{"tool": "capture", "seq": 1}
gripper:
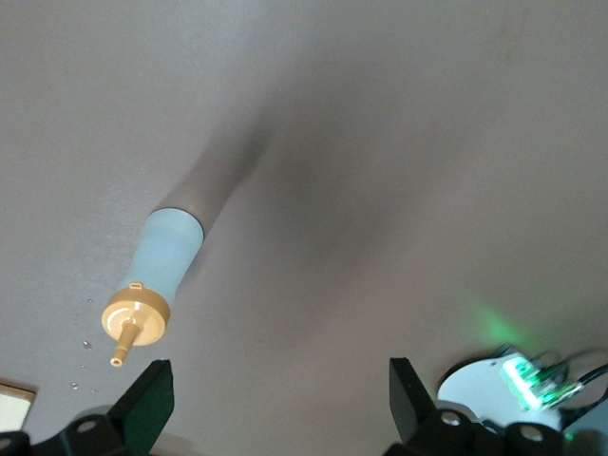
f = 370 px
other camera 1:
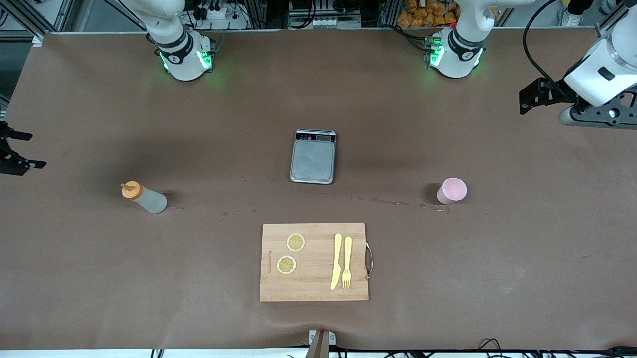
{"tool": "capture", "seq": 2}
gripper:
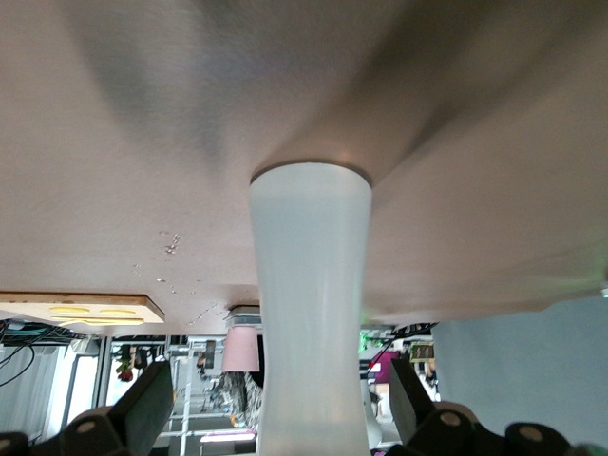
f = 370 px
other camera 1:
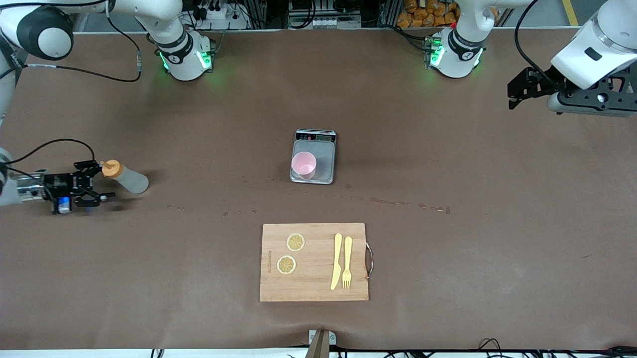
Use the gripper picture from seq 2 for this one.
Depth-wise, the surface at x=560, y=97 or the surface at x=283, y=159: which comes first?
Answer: surface at x=560, y=97
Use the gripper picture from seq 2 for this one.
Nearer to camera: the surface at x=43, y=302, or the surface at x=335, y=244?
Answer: surface at x=335, y=244
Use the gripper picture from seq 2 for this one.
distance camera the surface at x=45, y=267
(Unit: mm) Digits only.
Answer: 402
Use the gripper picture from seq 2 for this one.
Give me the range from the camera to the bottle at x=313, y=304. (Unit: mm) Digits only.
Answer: 185
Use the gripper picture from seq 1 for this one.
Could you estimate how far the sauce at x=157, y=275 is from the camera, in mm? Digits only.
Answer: 348
